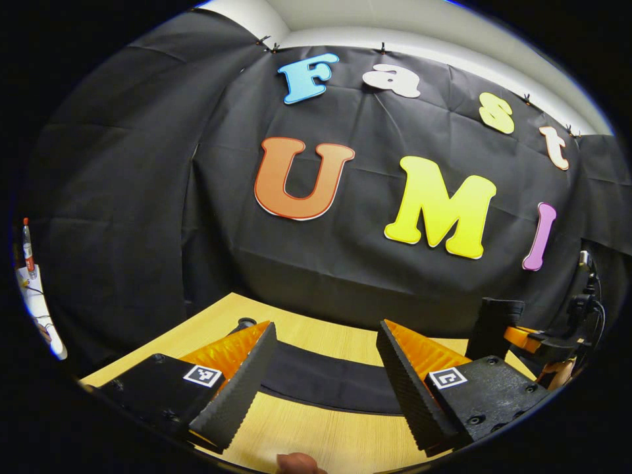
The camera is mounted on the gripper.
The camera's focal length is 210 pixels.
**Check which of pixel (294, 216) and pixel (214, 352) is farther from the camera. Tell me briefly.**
pixel (294, 216)

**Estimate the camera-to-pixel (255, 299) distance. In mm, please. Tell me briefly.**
Looks like 724 mm.

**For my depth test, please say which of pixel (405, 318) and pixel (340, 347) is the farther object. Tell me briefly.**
Pixel (405, 318) is deeper.

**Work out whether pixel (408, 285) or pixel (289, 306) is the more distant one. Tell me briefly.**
Pixel (289, 306), by depth.

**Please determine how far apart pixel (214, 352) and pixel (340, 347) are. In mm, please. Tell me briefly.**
The distance is about 510 mm.

